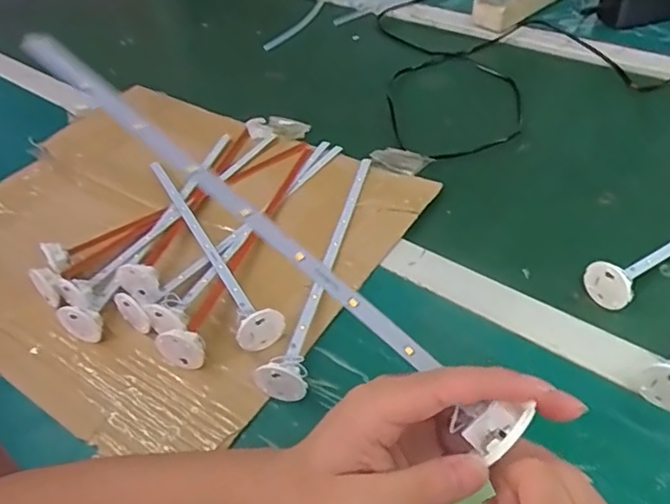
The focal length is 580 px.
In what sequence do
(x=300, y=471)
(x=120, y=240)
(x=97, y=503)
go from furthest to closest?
1. (x=120, y=240)
2. (x=97, y=503)
3. (x=300, y=471)

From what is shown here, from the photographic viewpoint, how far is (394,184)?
582 millimetres

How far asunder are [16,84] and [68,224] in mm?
406

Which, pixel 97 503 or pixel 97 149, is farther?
pixel 97 149

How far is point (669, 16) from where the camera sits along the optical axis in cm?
81.0

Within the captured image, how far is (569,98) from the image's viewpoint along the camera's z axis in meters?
0.665

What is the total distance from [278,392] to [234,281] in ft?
0.384

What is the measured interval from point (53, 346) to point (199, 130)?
1.136ft

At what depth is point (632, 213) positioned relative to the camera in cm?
54.1

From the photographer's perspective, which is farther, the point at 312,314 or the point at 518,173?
the point at 518,173

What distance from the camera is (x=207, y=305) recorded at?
496 mm

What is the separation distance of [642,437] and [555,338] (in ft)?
0.300

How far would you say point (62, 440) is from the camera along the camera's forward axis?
0.452 meters

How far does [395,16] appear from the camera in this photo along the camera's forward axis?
92.4cm

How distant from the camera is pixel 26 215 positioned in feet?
2.084

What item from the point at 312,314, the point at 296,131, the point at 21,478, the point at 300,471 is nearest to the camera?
the point at 300,471

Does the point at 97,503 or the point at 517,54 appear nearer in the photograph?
the point at 97,503

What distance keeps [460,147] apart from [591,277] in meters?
0.221

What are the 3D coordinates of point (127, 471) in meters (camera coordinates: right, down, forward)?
(-0.117, 0.124, 0.328)

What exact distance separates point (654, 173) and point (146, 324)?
493 mm

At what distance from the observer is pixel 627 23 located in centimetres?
79.1

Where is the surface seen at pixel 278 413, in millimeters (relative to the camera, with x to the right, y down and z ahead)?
(-42, 119, 431)

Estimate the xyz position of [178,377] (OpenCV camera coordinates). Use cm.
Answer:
(-12.4, 9.9, 46.1)
